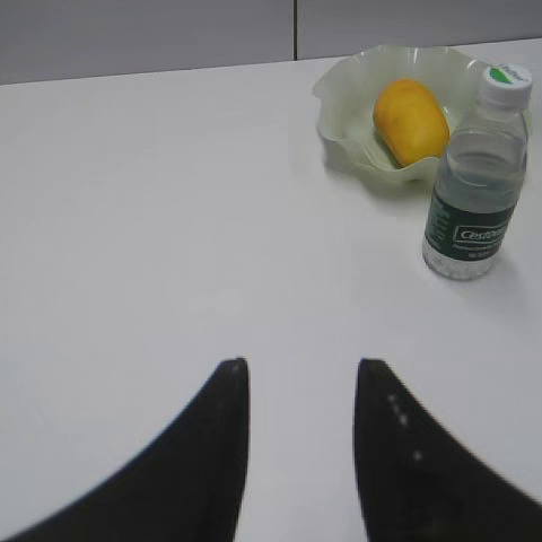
What's the distance from my viewpoint to the bottle?
Answer: 381 millimetres
I'd like to know the width of the bottle.
Answer: 57 millimetres
